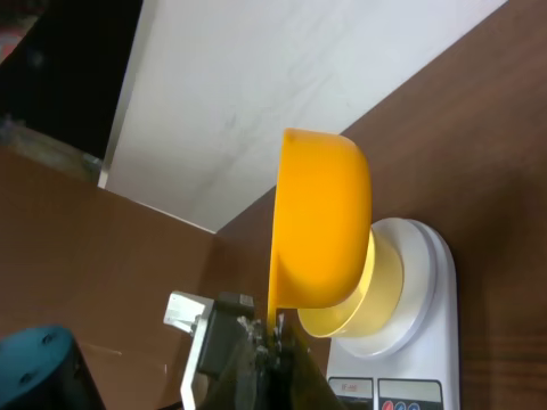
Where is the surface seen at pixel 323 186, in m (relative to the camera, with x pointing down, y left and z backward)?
(-0.005, -0.014, -0.107)

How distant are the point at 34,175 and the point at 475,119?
3.603 ft

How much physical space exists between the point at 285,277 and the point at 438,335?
0.247 m

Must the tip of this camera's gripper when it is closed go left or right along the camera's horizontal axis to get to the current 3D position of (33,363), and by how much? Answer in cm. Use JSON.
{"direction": "left", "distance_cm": 11.8}

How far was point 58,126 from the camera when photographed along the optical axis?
108.2 centimetres

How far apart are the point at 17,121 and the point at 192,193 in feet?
1.900

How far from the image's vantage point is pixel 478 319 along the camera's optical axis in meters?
0.295

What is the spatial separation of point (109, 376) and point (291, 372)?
102.2 centimetres

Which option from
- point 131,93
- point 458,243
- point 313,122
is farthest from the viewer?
point 131,93

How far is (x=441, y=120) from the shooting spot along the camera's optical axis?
442mm

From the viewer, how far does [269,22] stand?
0.524 metres

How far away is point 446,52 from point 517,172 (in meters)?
0.248

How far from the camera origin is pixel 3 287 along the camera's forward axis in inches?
35.45

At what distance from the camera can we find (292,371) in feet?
0.220

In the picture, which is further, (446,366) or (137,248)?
(137,248)

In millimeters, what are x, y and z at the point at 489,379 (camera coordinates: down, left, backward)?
(129, -159, -268)

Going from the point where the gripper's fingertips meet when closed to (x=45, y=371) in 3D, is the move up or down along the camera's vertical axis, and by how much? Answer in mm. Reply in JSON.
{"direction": "down", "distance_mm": 44}

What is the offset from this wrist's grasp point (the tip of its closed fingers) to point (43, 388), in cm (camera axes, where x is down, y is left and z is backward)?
(5.1, 10.7, -7.6)

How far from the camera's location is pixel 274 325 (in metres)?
0.092

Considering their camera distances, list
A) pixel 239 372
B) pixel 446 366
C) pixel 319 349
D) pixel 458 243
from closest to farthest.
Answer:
pixel 239 372 → pixel 446 366 → pixel 458 243 → pixel 319 349

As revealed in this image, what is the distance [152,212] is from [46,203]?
281 mm

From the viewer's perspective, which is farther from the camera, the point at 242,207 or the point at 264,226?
the point at 242,207

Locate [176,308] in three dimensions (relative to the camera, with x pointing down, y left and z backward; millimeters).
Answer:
(67, 63, -242)

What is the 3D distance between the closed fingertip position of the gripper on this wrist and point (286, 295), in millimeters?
13

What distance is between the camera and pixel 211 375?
0.681ft

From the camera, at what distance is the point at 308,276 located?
101 millimetres

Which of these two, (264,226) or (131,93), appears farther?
(264,226)
